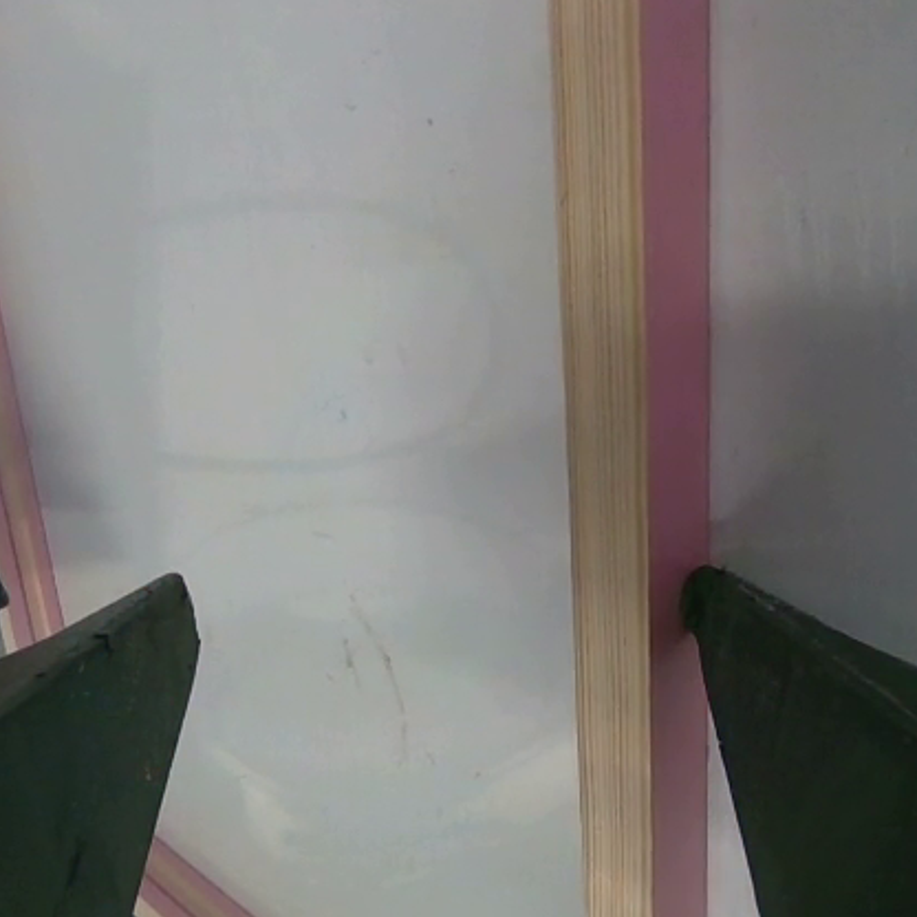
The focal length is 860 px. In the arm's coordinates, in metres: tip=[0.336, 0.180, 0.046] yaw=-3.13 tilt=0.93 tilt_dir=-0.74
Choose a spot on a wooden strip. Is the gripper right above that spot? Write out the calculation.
Wooden strip: at (611, 12)
Spot straight below the gripper: (570, 542)
Error right in the image ≈ 0.016 m
Error up in the image ≈ 0.092 m
Image right, in the arm's axes = (cos(yaw), sin(yaw)) = (cos(-3.13), sin(-3.13)) = (-1.000, -0.012)
Image up, in the arm's axes = (-sin(yaw), cos(yaw)) = (0.012, -1.000)
Move = error right × image right + error up × image up = 0.016 × (-1.000, -0.012) + 0.092 × (0.012, -1.000) = (-0.015, -0.092) m
New position = tip + move = (0.336, 0.180) + (-0.015, -0.092) = (0.321, 0.088) m
Length of the move = √((-0.015)² + (-0.092)²) = 0.093 m
Lined up (within 0.02 m)? 0.093 ≥ 0.02, so no
